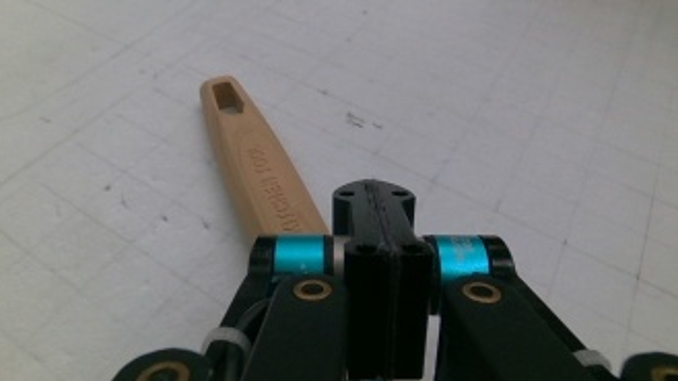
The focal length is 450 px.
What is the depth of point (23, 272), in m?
0.130
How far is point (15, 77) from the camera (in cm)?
18.6
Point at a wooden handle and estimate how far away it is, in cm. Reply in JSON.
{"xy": [275, 206], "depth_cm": 11.8}
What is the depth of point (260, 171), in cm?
13.5
